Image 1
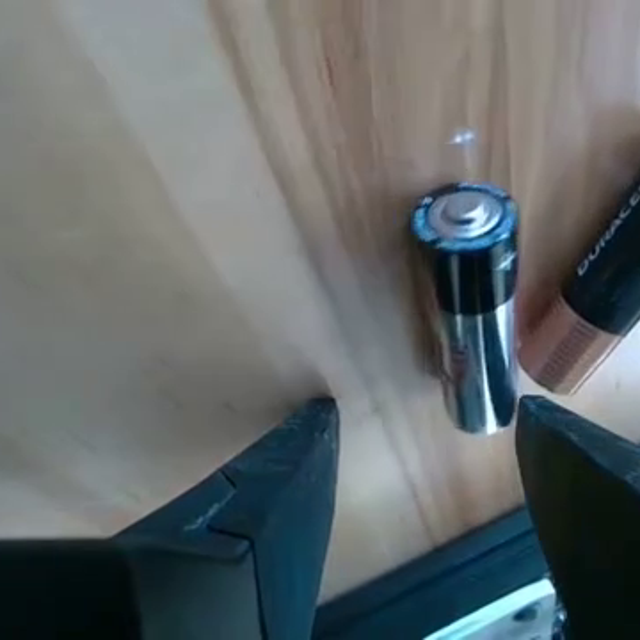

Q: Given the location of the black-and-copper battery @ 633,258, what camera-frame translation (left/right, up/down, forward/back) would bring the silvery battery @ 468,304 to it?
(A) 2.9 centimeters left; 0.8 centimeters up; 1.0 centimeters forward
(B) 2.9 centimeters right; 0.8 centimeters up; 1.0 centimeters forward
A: (B) 2.9 centimeters right; 0.8 centimeters up; 1.0 centimeters forward
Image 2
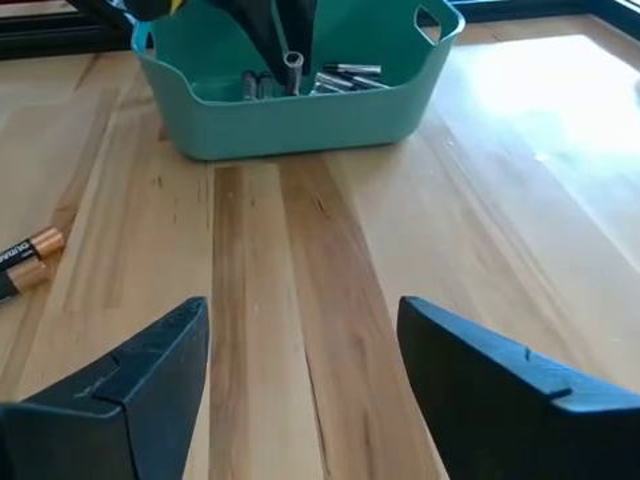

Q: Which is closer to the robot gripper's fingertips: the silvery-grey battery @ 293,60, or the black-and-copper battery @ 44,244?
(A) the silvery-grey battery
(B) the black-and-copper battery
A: (B) the black-and-copper battery
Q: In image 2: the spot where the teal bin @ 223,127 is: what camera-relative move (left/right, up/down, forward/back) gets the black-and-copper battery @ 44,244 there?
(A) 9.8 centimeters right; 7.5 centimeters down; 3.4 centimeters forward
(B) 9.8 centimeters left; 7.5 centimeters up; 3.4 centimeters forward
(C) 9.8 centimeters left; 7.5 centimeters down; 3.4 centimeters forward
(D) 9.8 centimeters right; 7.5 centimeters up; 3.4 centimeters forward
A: (D) 9.8 centimeters right; 7.5 centimeters up; 3.4 centimeters forward
